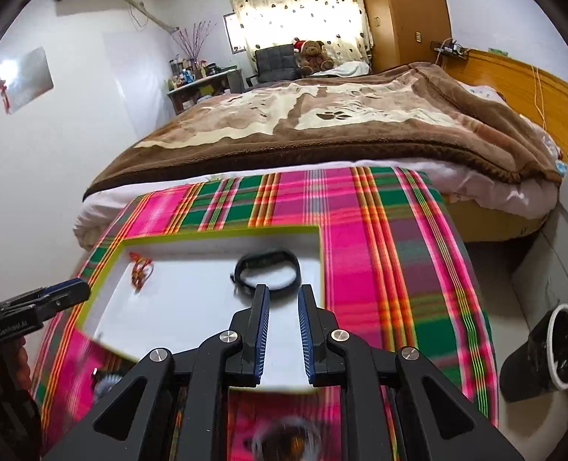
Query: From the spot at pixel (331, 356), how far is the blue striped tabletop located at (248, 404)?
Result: I can't tell, because I don't see any blue striped tabletop.
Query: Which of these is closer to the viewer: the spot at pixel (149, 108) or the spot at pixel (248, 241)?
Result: The spot at pixel (248, 241).
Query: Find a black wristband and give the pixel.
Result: (269, 269)
